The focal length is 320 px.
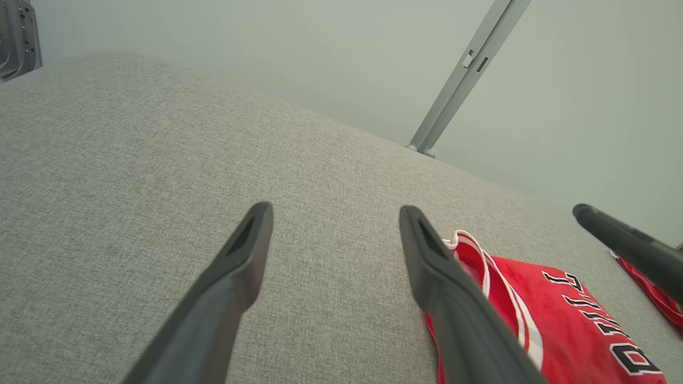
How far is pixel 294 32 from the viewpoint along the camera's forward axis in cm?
62.0

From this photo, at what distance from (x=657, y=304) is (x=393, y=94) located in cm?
55.6

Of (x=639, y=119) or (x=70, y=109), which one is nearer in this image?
(x=70, y=109)

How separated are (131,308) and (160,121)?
7.47 inches

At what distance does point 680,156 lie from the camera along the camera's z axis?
2.582 feet

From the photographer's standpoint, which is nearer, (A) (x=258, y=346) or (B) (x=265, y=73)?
(A) (x=258, y=346)

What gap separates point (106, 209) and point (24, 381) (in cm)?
10.8

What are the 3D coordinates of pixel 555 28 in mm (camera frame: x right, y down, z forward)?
(423, -324, 644)

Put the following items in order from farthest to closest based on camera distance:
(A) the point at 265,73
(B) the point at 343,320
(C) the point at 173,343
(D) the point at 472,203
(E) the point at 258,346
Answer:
(A) the point at 265,73
(D) the point at 472,203
(B) the point at 343,320
(E) the point at 258,346
(C) the point at 173,343

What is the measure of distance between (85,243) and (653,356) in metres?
0.516

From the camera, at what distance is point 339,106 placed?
2.381ft

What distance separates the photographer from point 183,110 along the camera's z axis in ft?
1.063

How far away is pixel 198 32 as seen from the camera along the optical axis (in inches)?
23.62

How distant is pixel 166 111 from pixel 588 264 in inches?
20.85

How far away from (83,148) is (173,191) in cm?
8.0

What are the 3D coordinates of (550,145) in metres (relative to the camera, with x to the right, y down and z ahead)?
(0.508, -0.113, 0.797)

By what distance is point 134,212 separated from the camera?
212mm

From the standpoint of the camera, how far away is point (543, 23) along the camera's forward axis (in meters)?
0.639

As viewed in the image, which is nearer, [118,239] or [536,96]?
[118,239]

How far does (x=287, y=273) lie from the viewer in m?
0.225

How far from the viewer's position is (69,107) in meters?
0.264

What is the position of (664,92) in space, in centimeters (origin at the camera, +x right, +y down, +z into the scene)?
(70.8, -22.0, 70.3)

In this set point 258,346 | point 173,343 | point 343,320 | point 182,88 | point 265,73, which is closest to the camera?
point 173,343
